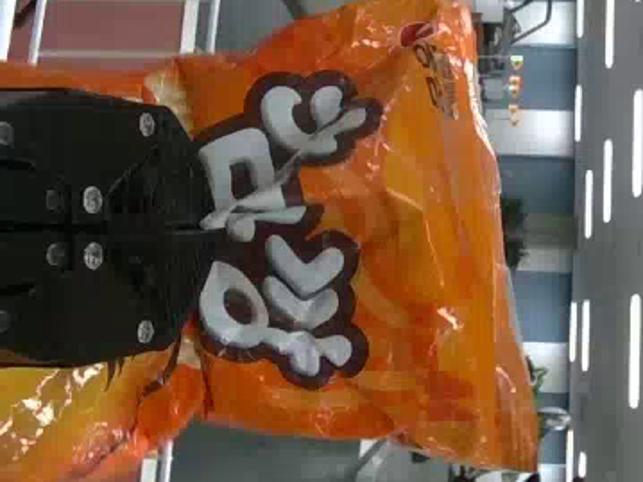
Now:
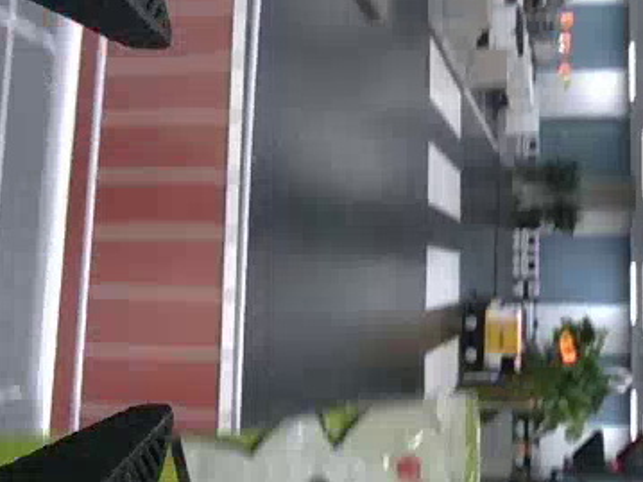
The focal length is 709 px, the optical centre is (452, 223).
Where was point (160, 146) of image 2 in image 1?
hidden
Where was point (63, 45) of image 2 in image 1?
out of view
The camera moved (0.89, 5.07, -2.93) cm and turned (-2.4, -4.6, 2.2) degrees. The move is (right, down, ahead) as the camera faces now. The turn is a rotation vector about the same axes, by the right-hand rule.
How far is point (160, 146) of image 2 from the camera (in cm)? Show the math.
In image 1: hidden, so can't triangulate
Depth ≈ 33.2 cm
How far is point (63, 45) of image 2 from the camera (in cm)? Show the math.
In image 1: out of view, so can't triangulate
Depth ≈ 33.8 cm
